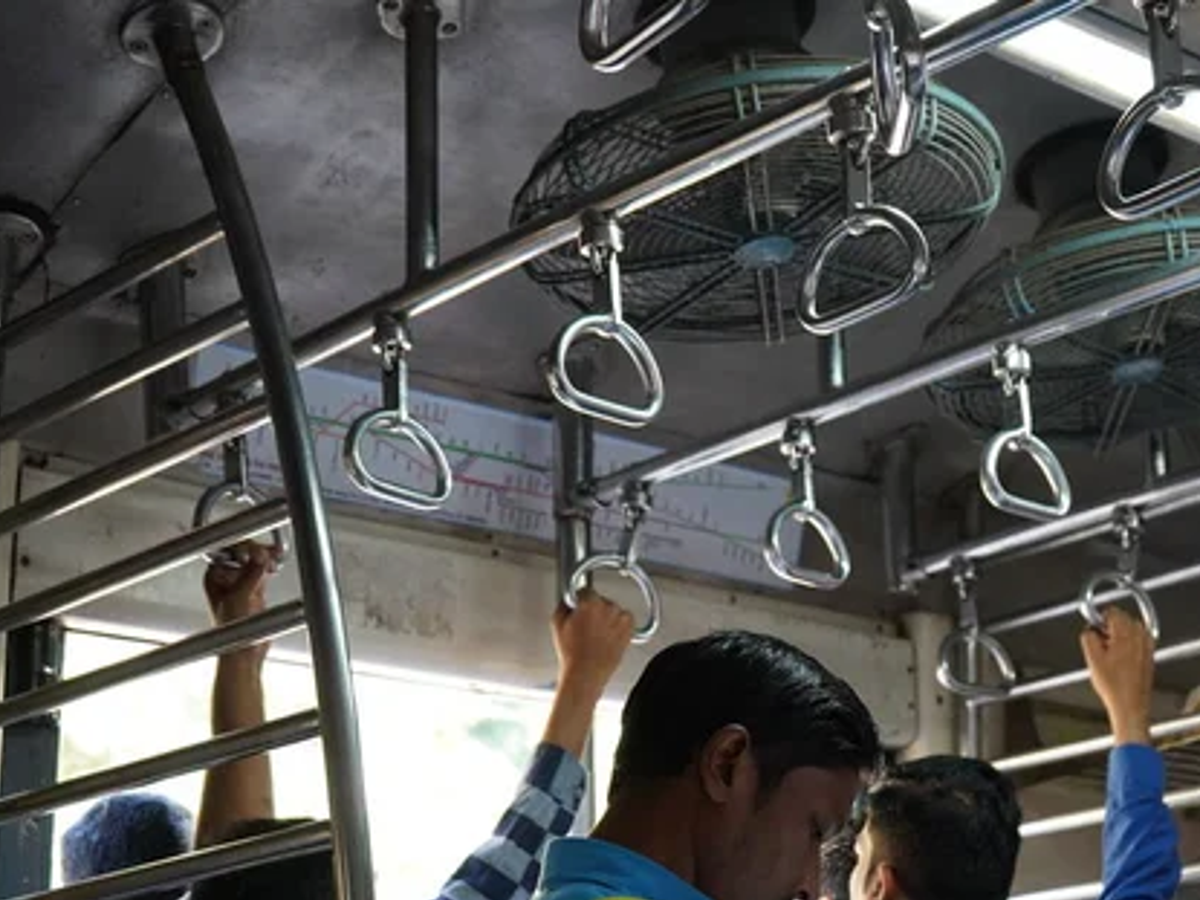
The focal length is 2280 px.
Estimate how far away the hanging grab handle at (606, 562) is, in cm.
412.1
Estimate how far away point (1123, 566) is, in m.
4.363
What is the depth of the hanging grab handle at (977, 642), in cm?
481.4
